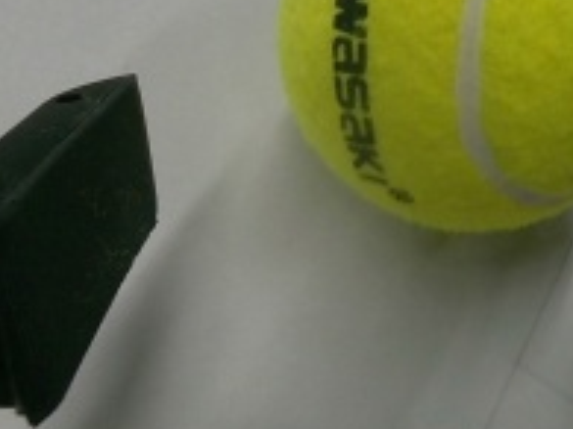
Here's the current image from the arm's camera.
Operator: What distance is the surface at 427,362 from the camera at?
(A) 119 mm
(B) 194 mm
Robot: (A)
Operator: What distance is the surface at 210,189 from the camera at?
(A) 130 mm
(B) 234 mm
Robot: (A)
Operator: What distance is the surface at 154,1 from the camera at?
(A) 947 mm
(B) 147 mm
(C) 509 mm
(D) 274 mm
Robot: (B)
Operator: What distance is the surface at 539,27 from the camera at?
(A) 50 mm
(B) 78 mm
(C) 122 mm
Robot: (B)
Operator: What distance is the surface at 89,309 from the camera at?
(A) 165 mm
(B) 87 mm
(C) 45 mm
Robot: (B)
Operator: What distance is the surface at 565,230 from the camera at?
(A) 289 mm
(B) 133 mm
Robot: (B)
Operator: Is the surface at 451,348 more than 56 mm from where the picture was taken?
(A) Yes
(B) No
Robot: (A)
